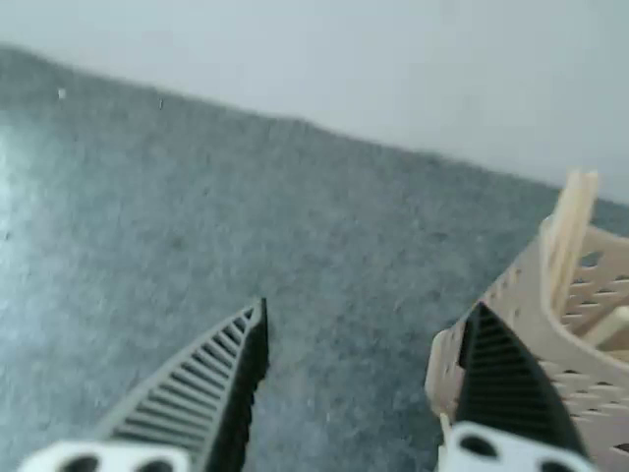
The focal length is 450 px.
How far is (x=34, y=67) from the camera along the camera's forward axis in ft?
1.237

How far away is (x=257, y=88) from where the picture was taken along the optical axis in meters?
0.418

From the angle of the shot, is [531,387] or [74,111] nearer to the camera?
[531,387]

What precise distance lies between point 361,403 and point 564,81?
0.300 m

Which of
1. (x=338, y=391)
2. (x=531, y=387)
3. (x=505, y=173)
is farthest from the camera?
(x=505, y=173)

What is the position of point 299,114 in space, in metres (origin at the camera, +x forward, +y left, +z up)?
(0.432, 0.008, 0.115)

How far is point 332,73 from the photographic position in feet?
1.314

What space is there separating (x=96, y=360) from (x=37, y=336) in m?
0.040

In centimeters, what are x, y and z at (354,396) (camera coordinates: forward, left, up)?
(30.6, -3.2, -11.1)

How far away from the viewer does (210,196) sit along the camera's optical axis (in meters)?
0.369

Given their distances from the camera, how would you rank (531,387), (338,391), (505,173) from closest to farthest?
(531,387), (338,391), (505,173)

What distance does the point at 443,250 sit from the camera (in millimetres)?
381

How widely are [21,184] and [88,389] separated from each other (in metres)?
0.159

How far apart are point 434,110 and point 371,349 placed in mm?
227

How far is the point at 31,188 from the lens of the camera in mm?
330

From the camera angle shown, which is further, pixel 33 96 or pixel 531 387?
pixel 33 96

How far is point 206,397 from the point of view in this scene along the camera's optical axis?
8.9cm

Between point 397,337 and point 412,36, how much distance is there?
24.1 cm

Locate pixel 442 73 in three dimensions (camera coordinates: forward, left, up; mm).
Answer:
(383, -115, 137)

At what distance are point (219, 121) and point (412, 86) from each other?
174 mm

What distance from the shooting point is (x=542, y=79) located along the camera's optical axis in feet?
1.201

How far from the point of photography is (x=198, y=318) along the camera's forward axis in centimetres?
31.6
